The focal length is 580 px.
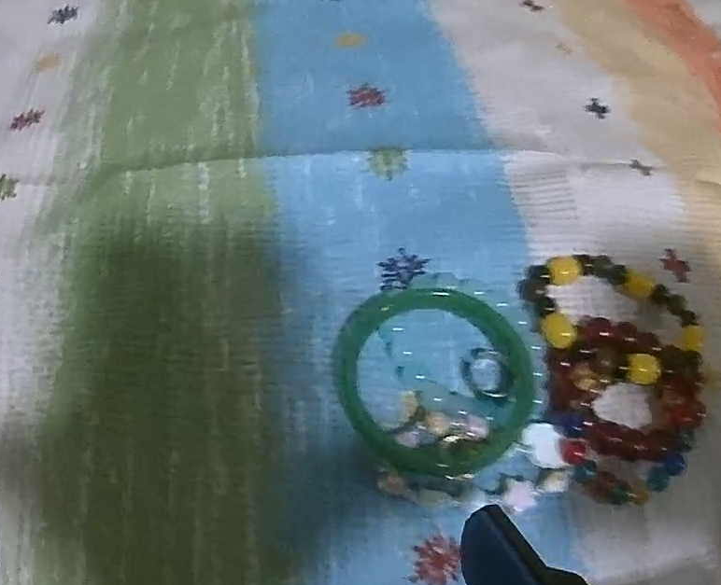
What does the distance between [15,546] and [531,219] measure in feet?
0.836

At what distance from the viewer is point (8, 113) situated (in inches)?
10.67

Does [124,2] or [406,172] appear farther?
[124,2]

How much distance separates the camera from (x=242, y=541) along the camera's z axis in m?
0.174

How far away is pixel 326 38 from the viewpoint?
12.75 inches

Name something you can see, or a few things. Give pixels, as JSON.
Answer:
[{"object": "small ring", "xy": [488, 379]}, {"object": "green bangle", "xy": [438, 382]}]

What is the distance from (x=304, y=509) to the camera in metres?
0.184

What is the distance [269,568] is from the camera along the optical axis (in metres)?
0.171

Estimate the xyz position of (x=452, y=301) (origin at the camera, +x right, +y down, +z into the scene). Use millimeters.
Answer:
(38, 3, 233)

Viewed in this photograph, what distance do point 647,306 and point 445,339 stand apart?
4.09 inches

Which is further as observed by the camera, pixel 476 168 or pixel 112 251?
pixel 476 168

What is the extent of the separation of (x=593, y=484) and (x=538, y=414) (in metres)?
0.036

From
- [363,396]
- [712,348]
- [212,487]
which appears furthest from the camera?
[712,348]

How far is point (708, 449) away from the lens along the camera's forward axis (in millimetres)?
213

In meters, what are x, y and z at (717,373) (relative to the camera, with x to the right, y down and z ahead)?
(0.172, 0.031, 0.232)

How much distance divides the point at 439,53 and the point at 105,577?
32.0cm

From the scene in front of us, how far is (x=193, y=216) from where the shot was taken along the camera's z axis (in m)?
0.243

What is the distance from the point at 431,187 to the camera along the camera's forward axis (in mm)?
265
